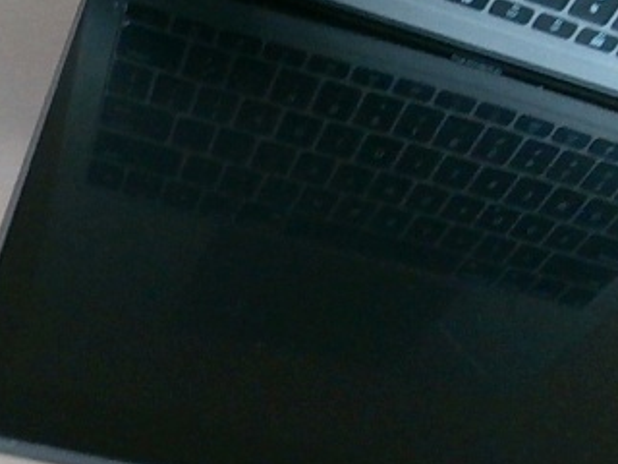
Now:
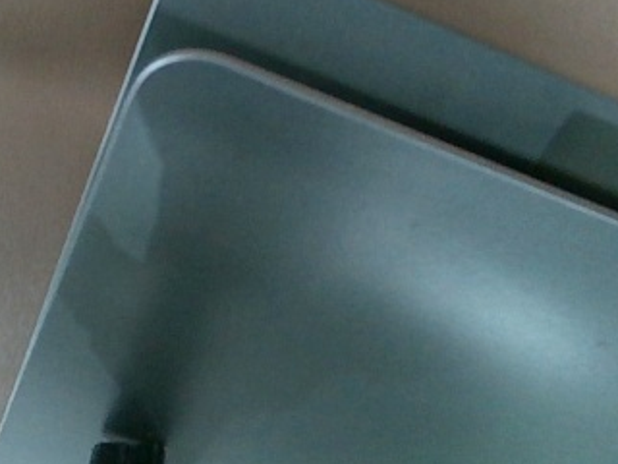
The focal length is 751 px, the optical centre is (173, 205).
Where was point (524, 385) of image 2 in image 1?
out of view
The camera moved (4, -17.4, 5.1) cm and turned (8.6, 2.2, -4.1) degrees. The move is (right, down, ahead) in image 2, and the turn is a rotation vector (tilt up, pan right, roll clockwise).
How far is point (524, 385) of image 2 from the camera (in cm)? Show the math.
In image 1: out of view, so can't triangulate
Depth ≈ 16.6 cm
